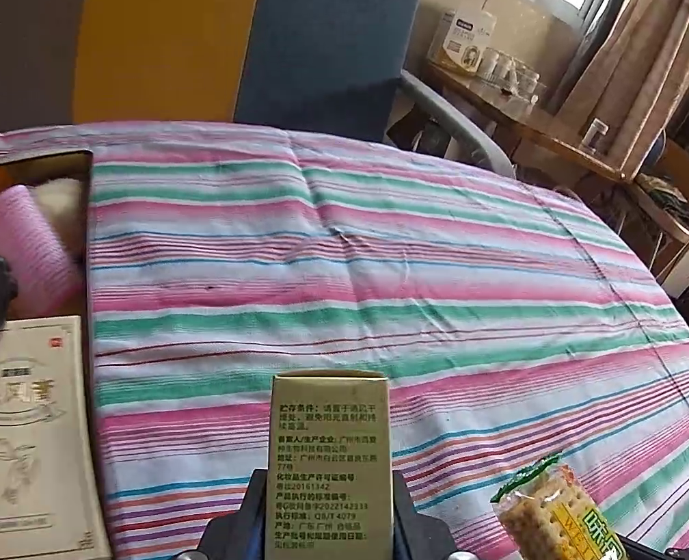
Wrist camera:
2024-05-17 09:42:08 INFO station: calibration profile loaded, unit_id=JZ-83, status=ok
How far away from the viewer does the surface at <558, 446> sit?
Approx. 22.6 centimeters.
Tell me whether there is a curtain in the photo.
Yes, there is a curtain at the upper right.
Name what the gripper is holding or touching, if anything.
a small box with printed text
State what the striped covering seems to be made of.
woven fabric
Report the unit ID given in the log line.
JZ-83
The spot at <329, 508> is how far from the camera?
Approx. 8.4 centimeters.
